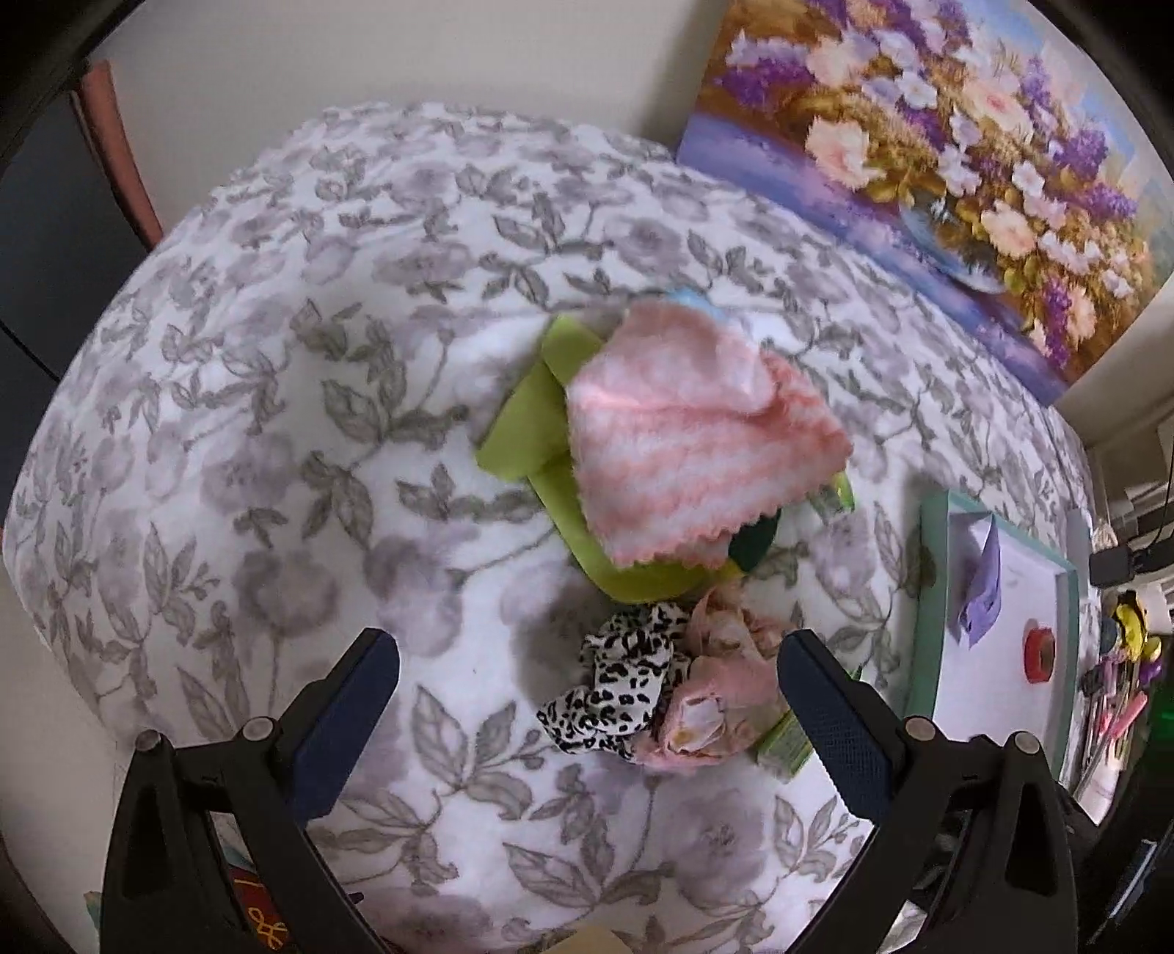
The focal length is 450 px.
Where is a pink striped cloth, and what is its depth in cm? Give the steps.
Pixel: (695, 432)
Edges: (609, 341), (750, 522)
Size in the image = sqrt((750 - 609)**2 + (522 - 341)**2) = 229 px
Actual size ~ 9.7 cm
Distance = focal length * actual size / size in the image = 450 * 9.7 / 229 = 19.1 cm
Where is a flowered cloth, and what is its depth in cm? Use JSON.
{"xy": [250, 478], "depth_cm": 21.0}
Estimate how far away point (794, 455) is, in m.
0.187
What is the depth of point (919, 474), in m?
0.277
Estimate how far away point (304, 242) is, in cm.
27.0
